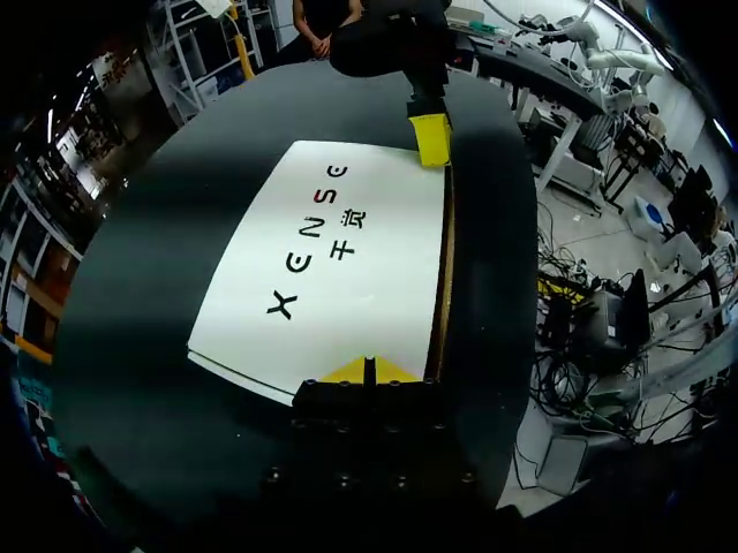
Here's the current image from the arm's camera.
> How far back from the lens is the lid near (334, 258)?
About 13 cm
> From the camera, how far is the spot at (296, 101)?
About 33 cm
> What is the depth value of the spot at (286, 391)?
About 10 cm
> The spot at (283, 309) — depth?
About 12 cm
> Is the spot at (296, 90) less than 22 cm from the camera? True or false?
False
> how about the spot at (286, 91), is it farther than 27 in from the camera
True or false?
False
